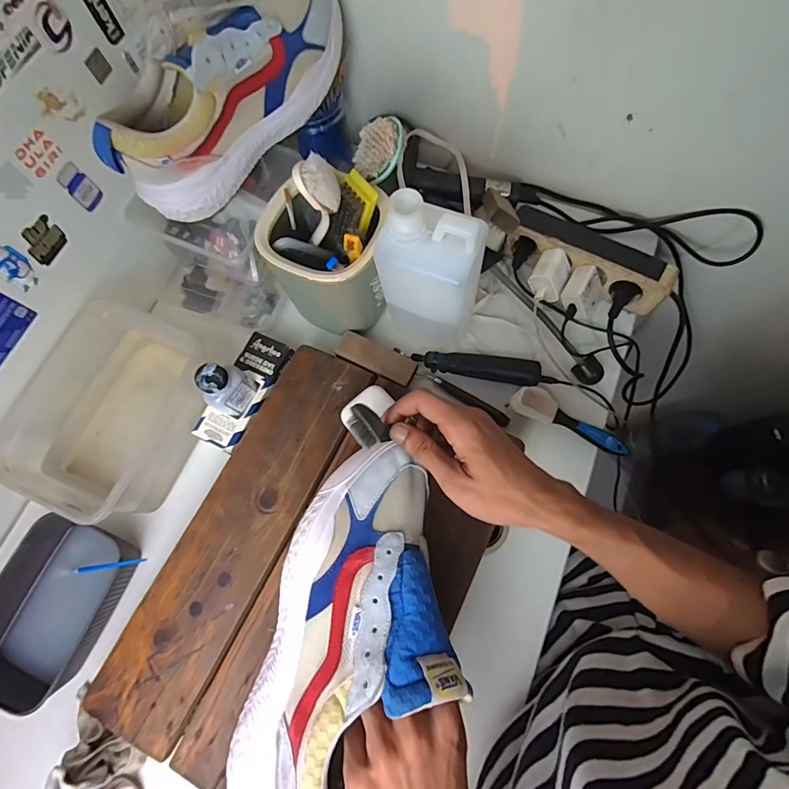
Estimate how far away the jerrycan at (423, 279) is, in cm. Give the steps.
Edges: (413, 188), (413, 351)
Actual size parallel to the image plane ~ 16.6 cm
Size in the image = 351 - 188 = 163 px
Focal length ~ 420 px
Distance = focal length * actual size / size in the image = 420 * 16.6 / 163 = 42.8 cm
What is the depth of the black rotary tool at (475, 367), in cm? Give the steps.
Edges: (411, 358), (555, 378)
Actual size parallel to the image plane ~ 17.3 cm
Size in the image = sqrt((555 - 411)**2 + (378 - 358)**2) = 145 px
Distance = focal length * actual size / size in the image = 420 * 17.3 / 145 = 50.1 cm
